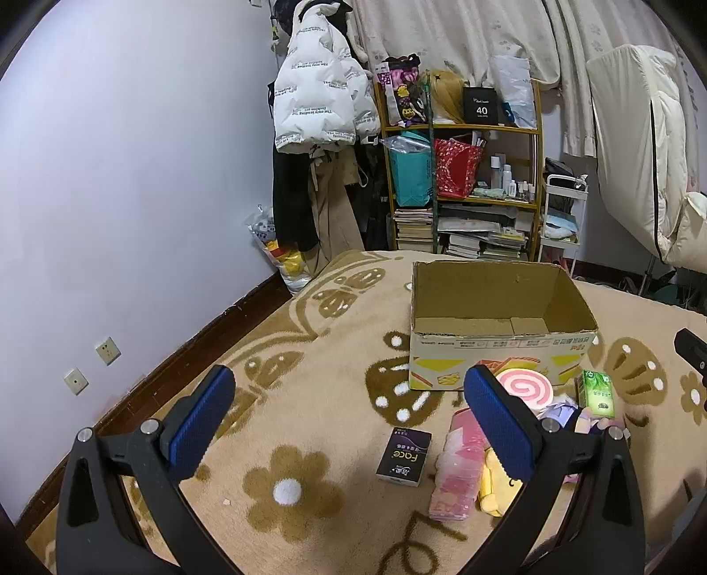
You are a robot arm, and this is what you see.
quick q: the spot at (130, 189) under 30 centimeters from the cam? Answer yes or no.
No.
